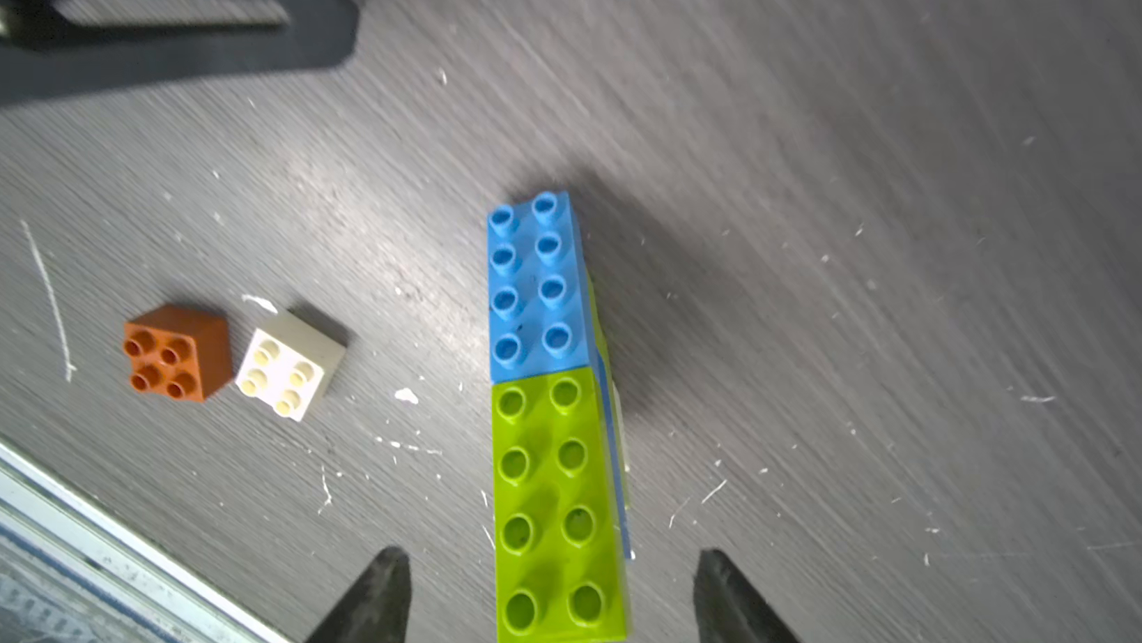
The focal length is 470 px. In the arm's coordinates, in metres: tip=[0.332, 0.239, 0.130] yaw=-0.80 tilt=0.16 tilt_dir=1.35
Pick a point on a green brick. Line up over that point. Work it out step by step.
Green brick: pixel (555, 512)
Going straight down, the gripper lands at: (603, 495)
Error right in the picture ≈ -0.012 m
Error up in the picture ≈ -0.005 m
Picture right, in the arm's axes = (cos(yaw), sin(yaw)) = (cos(-0.80), sin(-0.80)) = (0.697, -0.717)
Picture up, in the arm's axes = (-sin(yaw), cos(yaw)) = (0.717, 0.697)
Move = error right × picture right + error up × picture up = -0.012 × (0.697, -0.717) + (-0.005) × (0.717, 0.697) = (-0.012, 0.005) m
Target = tip + move = (0.332, 0.239) + (-0.012, 0.005) = (0.320, 0.244) m
Length of the move = √((-0.012)² + 0.005²) = 0.013 m
Lined up to begin with (within 0.02 m)? 0.013 < 0.02, so yes
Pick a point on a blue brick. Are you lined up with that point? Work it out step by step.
Blue brick: pixel (537, 282)
Going straight down, the gripper lands at: (603, 495)
Error right in the picture ≈ -0.023 m
Error up in the picture ≈ 0.036 m
Picture right, in the arm's axes = (cos(yaw), sin(yaw)) = (cos(-0.80), sin(-0.80)) = (0.697, -0.717)
Picture up, in the arm's axes = (-sin(yaw), cos(yaw)) = (0.717, 0.697)
Move = error right × picture right + error up × picture up = -0.023 × (0.697, -0.717) + 0.036 × (0.717, 0.697) = (0.010, 0.042) m
Target = tip + move = (0.332, 0.239) + (0.010, 0.042) = (0.342, 0.281) m
Length of the move = √(0.010² + 0.042²) = 0.043 m
Lined up (within 0.02 m)? 0.043 ≥ 0.02, so no
